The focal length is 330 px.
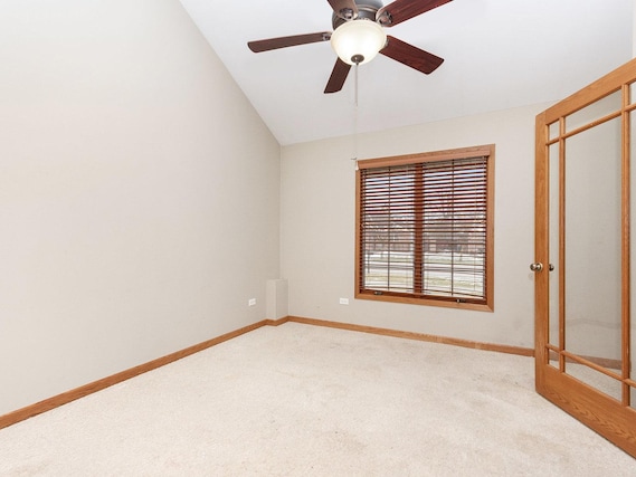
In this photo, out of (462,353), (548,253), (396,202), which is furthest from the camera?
(396,202)

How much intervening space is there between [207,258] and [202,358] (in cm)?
100

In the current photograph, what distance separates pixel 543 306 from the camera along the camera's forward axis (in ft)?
8.01

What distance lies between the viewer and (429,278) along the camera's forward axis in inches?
152

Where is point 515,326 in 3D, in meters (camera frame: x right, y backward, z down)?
(2.02, -3.39, 0.90)

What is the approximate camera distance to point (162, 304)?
3.03m

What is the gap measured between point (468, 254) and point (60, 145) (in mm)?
3813

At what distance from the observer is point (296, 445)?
1.85m

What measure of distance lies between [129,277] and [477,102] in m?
3.76

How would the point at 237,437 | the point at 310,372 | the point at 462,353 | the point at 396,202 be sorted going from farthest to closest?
the point at 396,202
the point at 462,353
the point at 310,372
the point at 237,437

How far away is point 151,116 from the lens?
2.91 m

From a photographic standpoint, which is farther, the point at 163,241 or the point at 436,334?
the point at 436,334

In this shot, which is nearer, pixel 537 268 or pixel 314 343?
pixel 537 268

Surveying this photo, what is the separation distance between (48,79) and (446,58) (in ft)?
10.6

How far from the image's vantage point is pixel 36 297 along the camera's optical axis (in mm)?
2162

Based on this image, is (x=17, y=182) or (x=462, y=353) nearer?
(x=17, y=182)

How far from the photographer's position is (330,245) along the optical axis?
438 cm

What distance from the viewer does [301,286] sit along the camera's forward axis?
457 cm

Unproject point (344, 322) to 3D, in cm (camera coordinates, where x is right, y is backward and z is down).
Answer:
(35, -428, 109)

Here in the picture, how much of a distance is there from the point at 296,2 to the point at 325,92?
88cm

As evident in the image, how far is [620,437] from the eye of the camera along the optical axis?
1845mm

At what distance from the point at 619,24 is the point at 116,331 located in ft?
15.2

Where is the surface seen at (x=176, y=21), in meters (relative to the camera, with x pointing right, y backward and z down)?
(-1.36, -3.14, -2.08)
